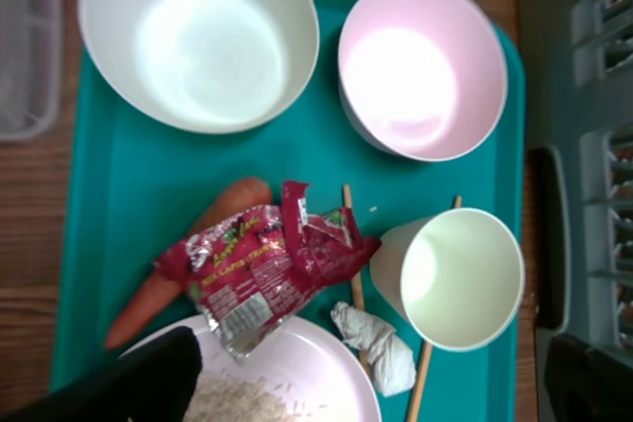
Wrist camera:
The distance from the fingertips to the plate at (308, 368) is 7.0 in.
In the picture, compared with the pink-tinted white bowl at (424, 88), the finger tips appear lower.
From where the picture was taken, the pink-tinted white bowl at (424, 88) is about 11.2 in away.
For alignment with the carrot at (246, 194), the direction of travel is left.
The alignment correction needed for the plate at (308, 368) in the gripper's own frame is 1.7 in left and 5.2 in down.
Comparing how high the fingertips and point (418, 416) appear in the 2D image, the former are higher.
